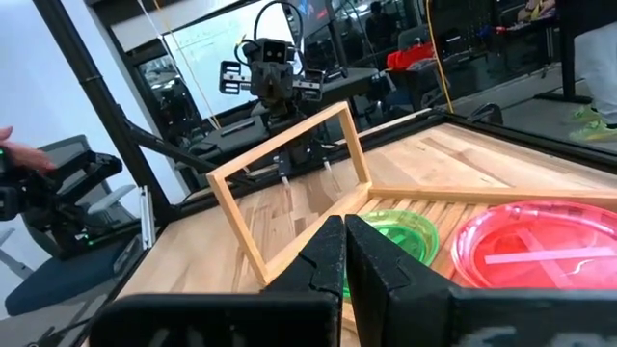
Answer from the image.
From the lens, the point at (573, 90) is about 2.91 metres away.
The point at (33, 250) lies at roughly 1.87 metres from the camera.
For the point at (546, 44) versus the point at (69, 139), the deeper object is the point at (546, 44).
A straight line from the point at (564, 27) to the point at (33, 250) would be 4.18 metres long.
Between the point at (564, 27) and the point at (126, 301), the more distant from the lens is the point at (564, 27).
Looking through the camera, the point at (146, 285) is about 0.52 metres away.
